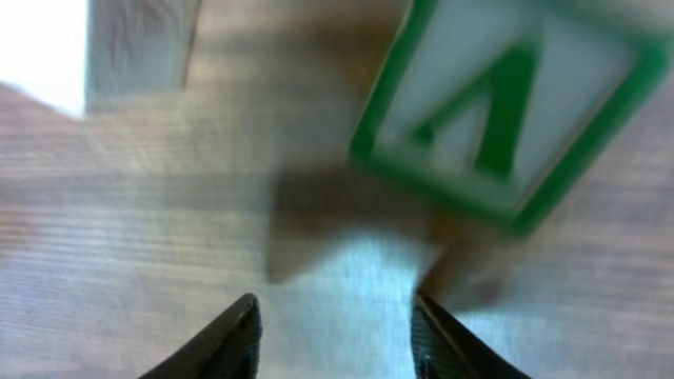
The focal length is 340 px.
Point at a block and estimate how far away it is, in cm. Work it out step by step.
Location: (516, 80)
Edge pixels: (390, 51), (605, 143)
Size in the image = sqrt((605 - 390)**2 + (143 - 51)**2) = 234 px
Physical size ~ 4.7 cm
Depth = focal length * physical size / size in the image = 340 * 4.7 / 234 = 6.8 cm
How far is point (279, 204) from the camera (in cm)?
9.2
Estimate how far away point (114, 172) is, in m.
0.101
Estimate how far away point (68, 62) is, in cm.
5.6
